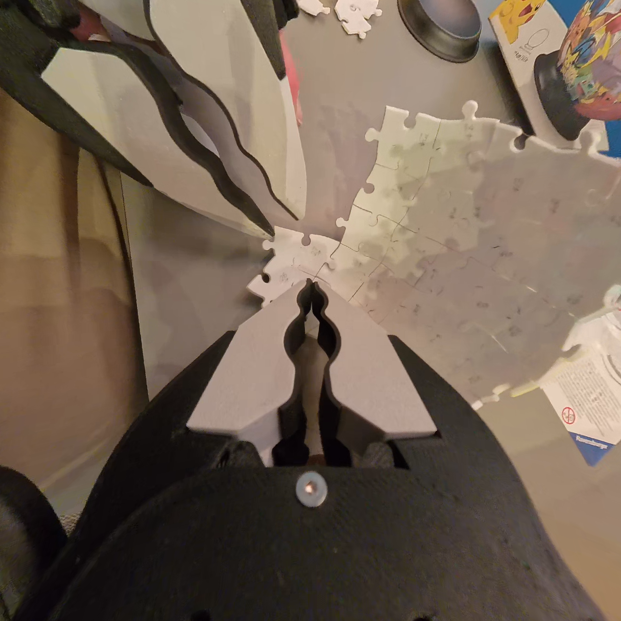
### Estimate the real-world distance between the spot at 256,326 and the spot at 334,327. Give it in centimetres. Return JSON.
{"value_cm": 3}

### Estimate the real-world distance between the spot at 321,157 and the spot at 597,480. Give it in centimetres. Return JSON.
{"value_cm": 30}

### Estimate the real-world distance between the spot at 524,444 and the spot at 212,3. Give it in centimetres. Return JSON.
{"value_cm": 27}

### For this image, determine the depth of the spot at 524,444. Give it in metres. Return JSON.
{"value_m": 0.17}

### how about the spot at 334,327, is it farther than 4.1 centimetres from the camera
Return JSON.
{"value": true}

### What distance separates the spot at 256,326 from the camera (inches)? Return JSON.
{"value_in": 4}

